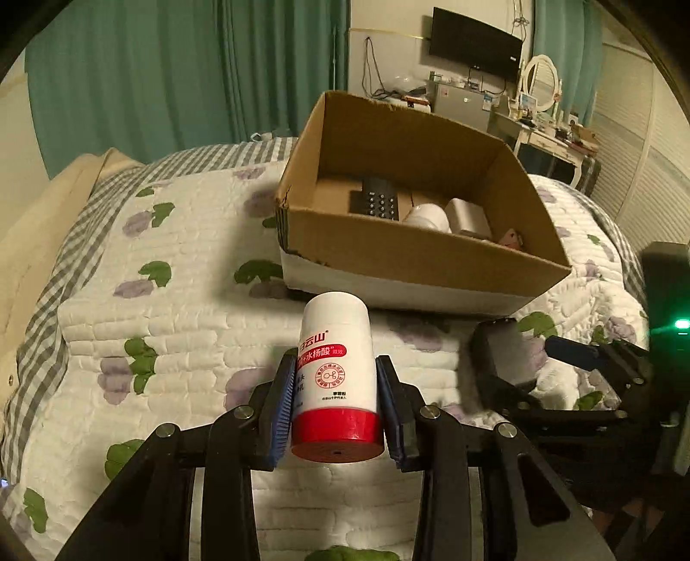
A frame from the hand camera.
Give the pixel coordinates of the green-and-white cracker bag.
I don't see a green-and-white cracker bag.

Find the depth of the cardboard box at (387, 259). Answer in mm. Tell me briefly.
The camera sees the cardboard box at (387, 259) at a depth of 148 millimetres.

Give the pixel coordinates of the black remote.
(377, 200)

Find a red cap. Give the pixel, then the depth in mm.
(337, 433), 74 millimetres

